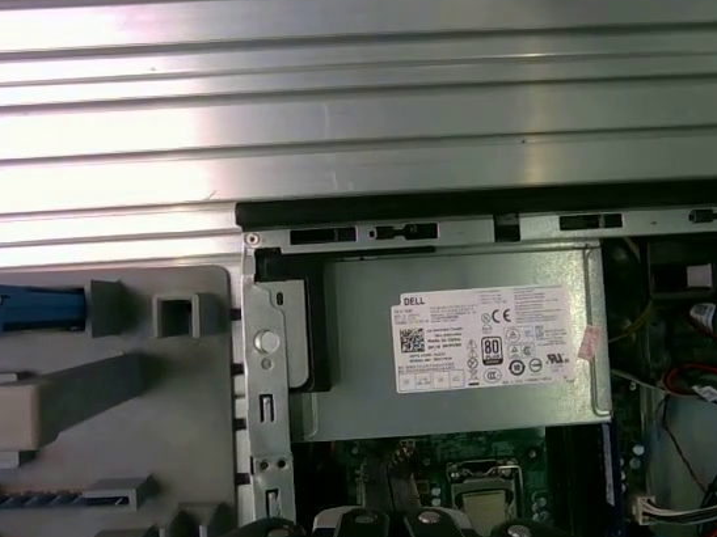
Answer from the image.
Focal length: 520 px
I wonder if the fixture seen at 198,392 is further away from the camera than the disk seen at 3,309. Reply YES or NO.
YES
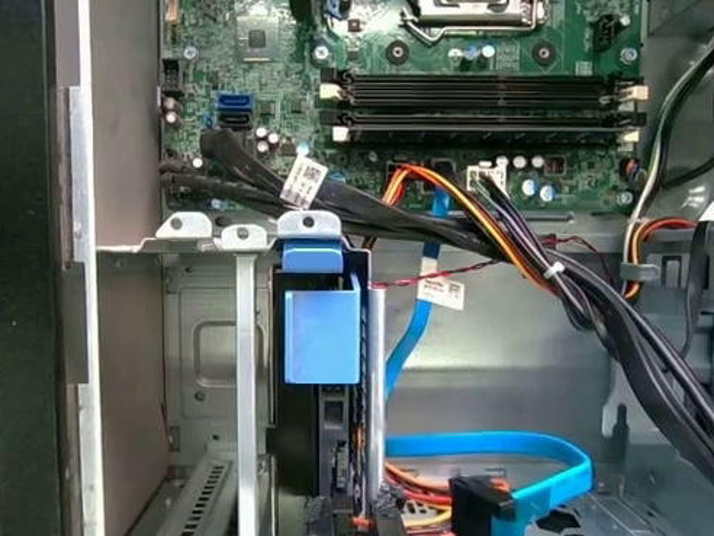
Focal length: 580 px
I wonder if the disk seen at 324,327 is further away from the camera than pixel 514,224. Reply YES or NO.
NO
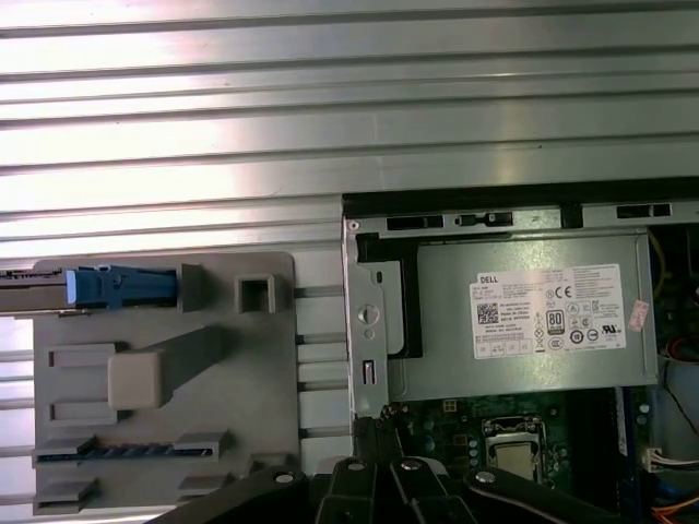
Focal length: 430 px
I wonder if the disk seen at 115,286 is further away from the camera than pixel 294,87. Reply YES or NO.
NO
